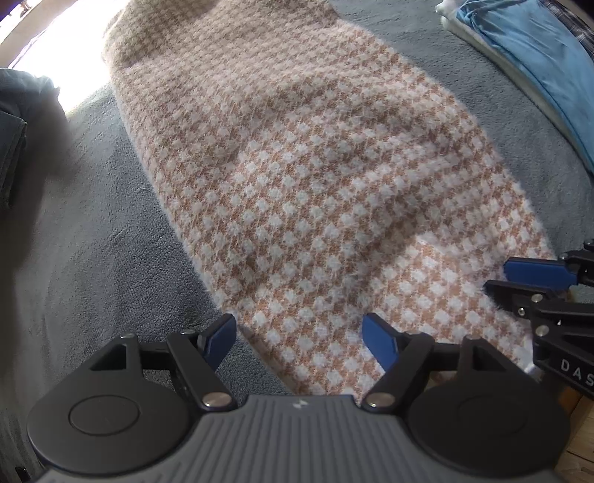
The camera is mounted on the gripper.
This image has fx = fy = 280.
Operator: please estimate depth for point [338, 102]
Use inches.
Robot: roughly 7.7in
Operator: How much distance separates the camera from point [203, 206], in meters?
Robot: roughly 0.189m
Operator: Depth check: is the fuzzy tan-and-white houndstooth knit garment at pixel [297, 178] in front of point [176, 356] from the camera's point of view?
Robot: no
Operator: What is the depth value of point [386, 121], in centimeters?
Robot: roughly 19.0cm
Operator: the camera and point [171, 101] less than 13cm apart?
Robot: no
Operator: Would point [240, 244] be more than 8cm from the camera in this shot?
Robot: yes
